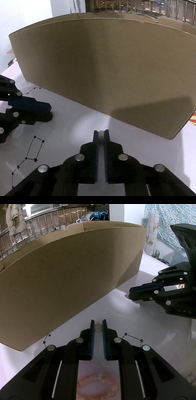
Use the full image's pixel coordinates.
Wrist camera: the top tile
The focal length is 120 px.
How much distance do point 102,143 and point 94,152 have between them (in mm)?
40

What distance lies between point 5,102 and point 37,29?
0.17 meters

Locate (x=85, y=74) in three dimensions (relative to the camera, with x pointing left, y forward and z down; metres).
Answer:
(0.013, 0.120, -0.024)

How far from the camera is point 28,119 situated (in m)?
0.12

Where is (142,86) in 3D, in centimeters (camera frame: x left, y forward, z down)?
(-3.6, 9.3, -1.0)

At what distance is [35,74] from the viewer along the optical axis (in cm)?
18.6

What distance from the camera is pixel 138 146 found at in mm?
117

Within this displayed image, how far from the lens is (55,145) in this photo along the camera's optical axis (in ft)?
0.41

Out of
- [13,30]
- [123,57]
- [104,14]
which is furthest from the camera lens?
[13,30]

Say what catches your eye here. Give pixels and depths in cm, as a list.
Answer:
- cardboard box (117, 70): 9.7 cm

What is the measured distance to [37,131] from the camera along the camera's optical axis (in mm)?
139

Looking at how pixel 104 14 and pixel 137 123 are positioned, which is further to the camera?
pixel 104 14

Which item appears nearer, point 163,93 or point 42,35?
point 163,93

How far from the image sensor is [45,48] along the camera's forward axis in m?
0.12

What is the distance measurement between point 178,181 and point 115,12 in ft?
1.08

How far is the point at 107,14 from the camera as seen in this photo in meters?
0.25

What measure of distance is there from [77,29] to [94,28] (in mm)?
17

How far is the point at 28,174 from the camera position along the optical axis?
9.7 cm
